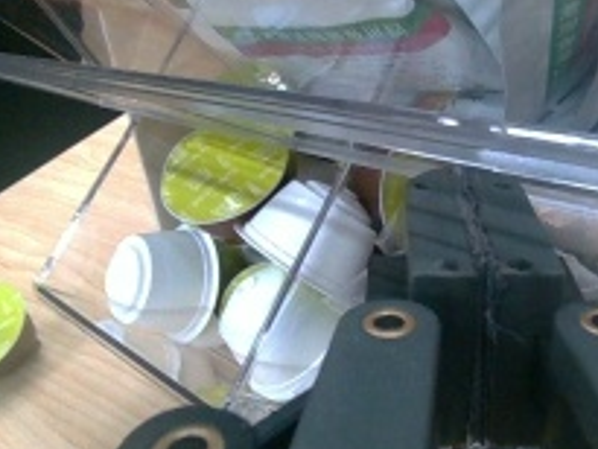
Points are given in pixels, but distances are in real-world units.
The segment joining the point at [497, 211] and the point at [304, 237] has a length of 12.7 cm.
The segment joining the point at [263, 62] and the point at [456, 220] has a length of 8.9 cm.
The segment joining the point at [366, 365] and the point at [456, 16] has a length of 7.8 cm.
